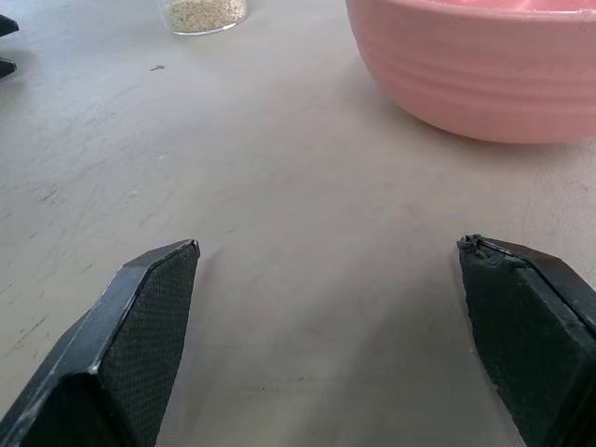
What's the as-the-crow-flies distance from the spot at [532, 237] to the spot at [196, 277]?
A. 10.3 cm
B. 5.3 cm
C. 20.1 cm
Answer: A.
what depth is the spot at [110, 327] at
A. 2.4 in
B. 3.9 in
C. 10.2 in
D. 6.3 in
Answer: A.
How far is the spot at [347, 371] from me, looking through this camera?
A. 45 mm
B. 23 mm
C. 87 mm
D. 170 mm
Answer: C.
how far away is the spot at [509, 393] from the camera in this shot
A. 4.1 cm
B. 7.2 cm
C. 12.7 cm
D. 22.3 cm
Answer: B.
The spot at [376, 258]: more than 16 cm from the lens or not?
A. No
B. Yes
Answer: A.
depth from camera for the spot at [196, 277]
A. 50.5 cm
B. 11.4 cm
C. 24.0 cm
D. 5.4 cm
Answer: B.
